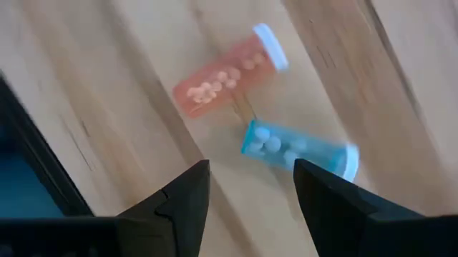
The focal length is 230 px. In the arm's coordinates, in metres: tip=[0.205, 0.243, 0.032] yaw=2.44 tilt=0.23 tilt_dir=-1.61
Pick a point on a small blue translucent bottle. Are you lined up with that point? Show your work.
Small blue translucent bottle: pixel (275, 145)
Going straight down, the gripper lands at: (258, 147)
Gap right in the picture: about 0.011 m
Gap up in the picture: about 0.001 m
Picture right, in the arm's axes = (cos(yaw), sin(yaw)) = (cos(2.44), sin(2.44)) = (-0.764, 0.645)
Picture up, in the arm's axes = (-sin(yaw), cos(yaw)) = (-0.645, -0.764)
Move = gap right * picture right + gap up * picture up = 0.011 * (-0.764, 0.645) + 0.001 * (-0.645, -0.764) = (-0.009, 0.006) m
Target = tip + move = (0.205, 0.243) + (-0.009, 0.006) = (0.196, 0.249) m
Length of the move = sqrt((-0.009)^2 + 0.006^2) = 0.011 m
Lined up (within 0.02 m)? 0.011 < 0.02, so yes
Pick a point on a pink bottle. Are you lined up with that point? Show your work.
Pink bottle: pixel (253, 61)
Going straight down, the gripper lands at: (258, 147)
Gap right in the picture: about -0.005 m
Gap up in the picture: about 0.052 m
Picture right, in the arm's axes = (cos(yaw), sin(yaw)) = (cos(2.44), sin(2.44)) = (-0.764, 0.645)
Picture up, in the arm's axes = (-sin(yaw), cos(yaw)) = (-0.645, -0.764)
Move = gap right * picture right + gap up * picture up = -0.005 * (-0.764, 0.645) + 0.052 * (-0.645, -0.764) = (-0.030, -0.043) m
Target = tip + move = (0.205, 0.243) + (-0.030, -0.043) = (0.175, 0.200) m
Length of the move = sqrt((-0.030)^2 + (-0.043)^2) = 0.052 m
Lined up (within 0.02 m)? 0.052 >= 0.02, so no
